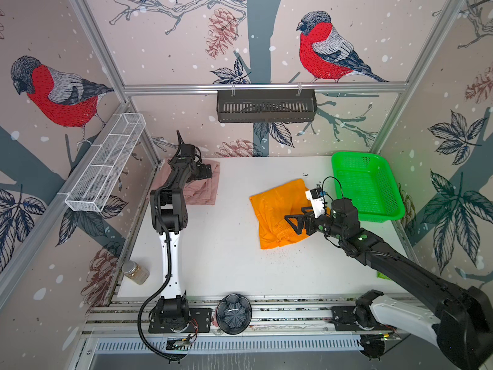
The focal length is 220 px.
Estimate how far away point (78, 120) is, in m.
0.741
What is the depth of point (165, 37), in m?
0.817
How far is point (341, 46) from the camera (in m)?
0.854
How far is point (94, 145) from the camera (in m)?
0.776
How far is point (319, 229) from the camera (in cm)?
70.0
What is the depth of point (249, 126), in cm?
111.6
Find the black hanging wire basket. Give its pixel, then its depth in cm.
(240, 107), 107.6 cm
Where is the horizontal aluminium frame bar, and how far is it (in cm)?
(130, 88), 92.9 cm
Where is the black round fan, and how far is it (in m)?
(234, 311), 0.752 m
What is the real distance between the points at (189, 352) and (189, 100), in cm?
94.9
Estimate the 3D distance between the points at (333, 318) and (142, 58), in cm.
116.3
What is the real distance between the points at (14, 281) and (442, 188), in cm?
123.3
